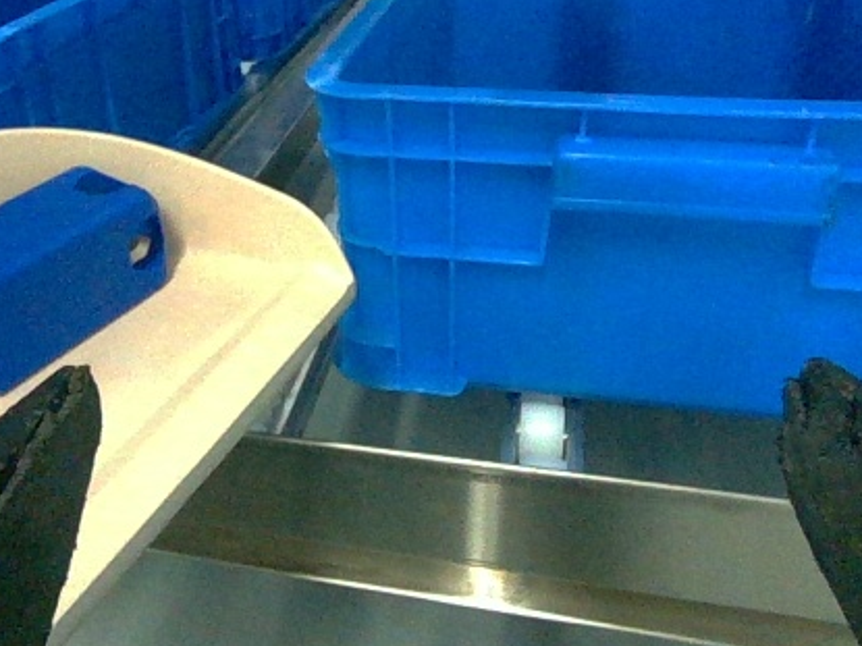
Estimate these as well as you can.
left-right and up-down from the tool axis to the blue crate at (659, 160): right: 106mm, then down: 74mm
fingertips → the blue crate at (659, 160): 247mm
